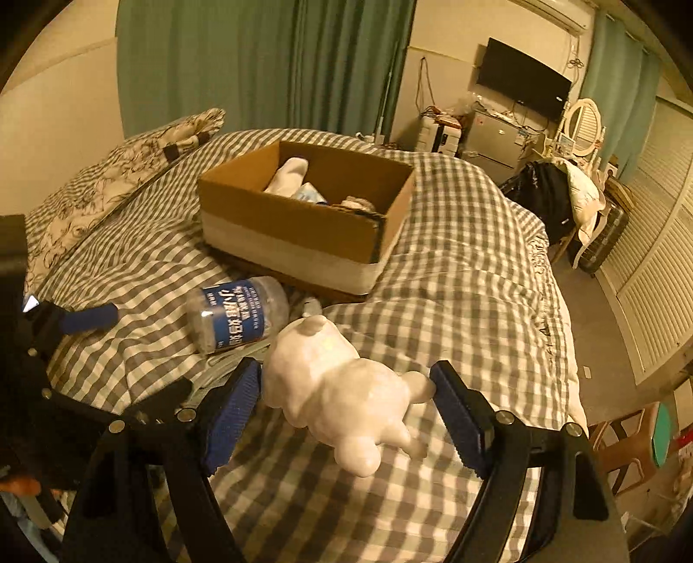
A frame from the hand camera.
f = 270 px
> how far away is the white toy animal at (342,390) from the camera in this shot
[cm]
9.5 centimeters.
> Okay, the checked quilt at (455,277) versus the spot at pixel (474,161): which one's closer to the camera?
The checked quilt at (455,277).
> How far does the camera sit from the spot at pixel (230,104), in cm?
118.9 centimeters.
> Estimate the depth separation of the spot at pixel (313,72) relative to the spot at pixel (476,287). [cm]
138.9 centimeters.
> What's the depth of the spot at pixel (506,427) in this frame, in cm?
6.2 centimeters.
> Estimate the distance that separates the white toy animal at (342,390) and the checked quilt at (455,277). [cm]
21.8 centimeters.
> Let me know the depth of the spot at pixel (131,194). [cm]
41.7 centimeters.
